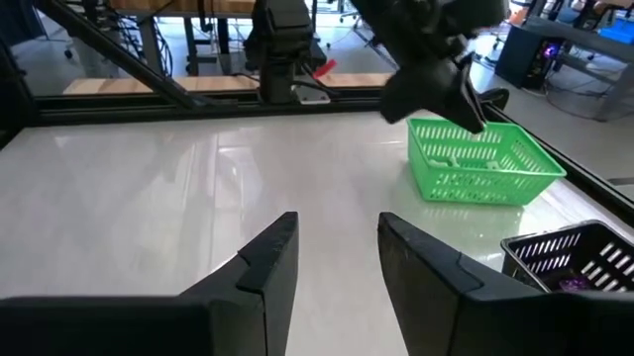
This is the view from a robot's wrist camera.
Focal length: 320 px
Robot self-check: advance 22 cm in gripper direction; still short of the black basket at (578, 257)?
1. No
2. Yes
1
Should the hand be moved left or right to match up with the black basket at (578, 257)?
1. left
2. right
2
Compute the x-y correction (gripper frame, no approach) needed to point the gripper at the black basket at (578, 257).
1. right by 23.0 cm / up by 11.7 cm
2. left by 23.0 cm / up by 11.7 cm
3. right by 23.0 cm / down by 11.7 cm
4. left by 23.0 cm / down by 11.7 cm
3
